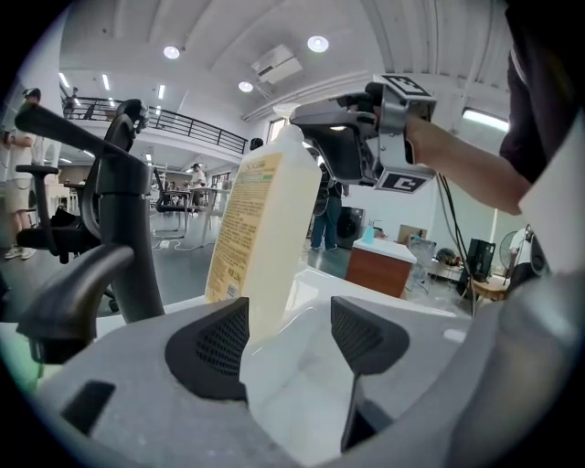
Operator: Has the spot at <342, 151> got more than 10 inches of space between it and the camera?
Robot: No
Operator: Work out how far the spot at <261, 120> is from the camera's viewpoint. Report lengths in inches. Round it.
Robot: Approximately 207 inches.
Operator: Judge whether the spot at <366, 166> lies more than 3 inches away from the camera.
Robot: Yes
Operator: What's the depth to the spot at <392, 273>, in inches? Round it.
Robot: Estimated at 30 inches.
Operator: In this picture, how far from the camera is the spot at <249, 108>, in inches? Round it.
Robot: The depth is 193 inches.
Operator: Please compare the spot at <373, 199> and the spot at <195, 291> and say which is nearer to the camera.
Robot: The spot at <195, 291> sits closer.
